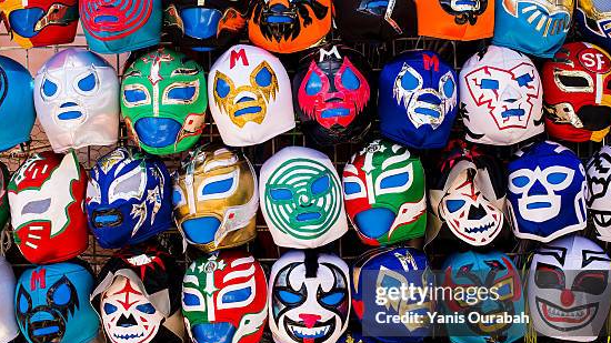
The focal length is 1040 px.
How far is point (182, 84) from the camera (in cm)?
245.1
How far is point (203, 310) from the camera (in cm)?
248.1
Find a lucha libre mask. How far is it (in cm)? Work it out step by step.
Location: (49, 208)
Opposite edges: (48, 150), (50, 262)
Span in pixels = √((50 - 48)² + (262 - 150)²) = 112 px
Physical span ≈ 26.6 cm
Distance = focal length × physical span / span in pixels = 1040 × 26.6 / 112 = 247.0 cm
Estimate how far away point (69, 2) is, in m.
2.472
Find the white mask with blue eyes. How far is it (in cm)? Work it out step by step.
Location: (77, 100)
Opposite edges: (68, 49), (86, 145)
Span in pixels = √((86 - 68)² + (145 - 49)²) = 98 px
Physical span ≈ 23.2 cm
Distance = focal length × physical span / span in pixels = 1040 × 23.2 / 98 = 246.2 cm
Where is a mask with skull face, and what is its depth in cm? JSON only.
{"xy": [308, 302], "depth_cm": 248.2}
